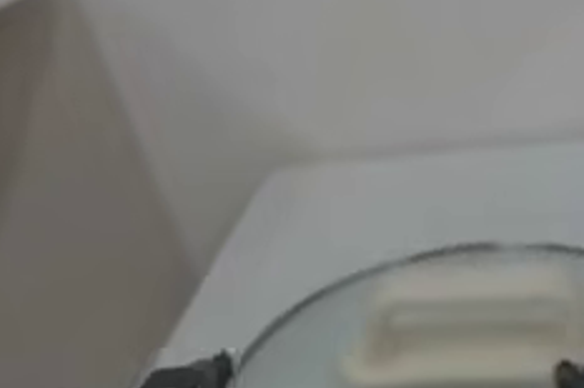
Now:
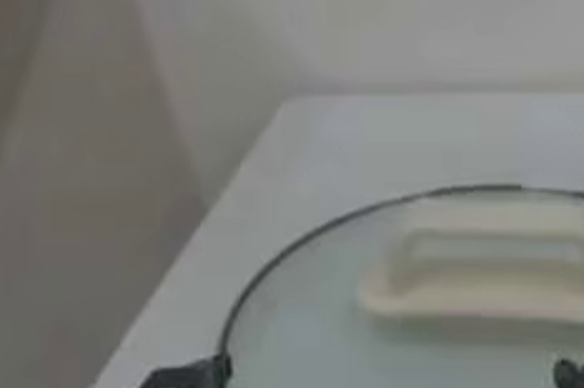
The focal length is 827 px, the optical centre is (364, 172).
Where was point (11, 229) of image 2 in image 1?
[8, 316]
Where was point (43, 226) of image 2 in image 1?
[40, 311]
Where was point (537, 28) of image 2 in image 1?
[507, 84]
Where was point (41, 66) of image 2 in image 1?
[28, 155]
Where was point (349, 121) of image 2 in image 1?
[331, 189]
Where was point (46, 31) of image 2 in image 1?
[30, 121]
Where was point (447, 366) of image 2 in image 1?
out of view
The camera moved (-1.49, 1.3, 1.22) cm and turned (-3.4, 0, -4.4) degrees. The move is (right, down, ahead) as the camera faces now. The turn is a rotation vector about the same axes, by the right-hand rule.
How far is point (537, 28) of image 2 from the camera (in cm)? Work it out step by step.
Same point in image 1: (507, 84)
Lens distortion: small
Without the rotation = (507, 84) rotated by (3.4, 0, 4.4) degrees = (516, 45)
Parallax in x = 516 - 537 = -21 px
Pixels from centre = 516 - 364 = 152 px
Depth = (focal length × move right - pixels from centre × move ahead) / parallax = (827 × (-1.49) - 152 × 1.22) / (-21) = (-1232.23 - 185.44) / (-21) = -1417.67 / (-21) = 67.5 cm
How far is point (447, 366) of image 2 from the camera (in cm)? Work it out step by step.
Same point in image 1: out of view, so can't triangulate
Depth by eye ≈ 40.1 cm
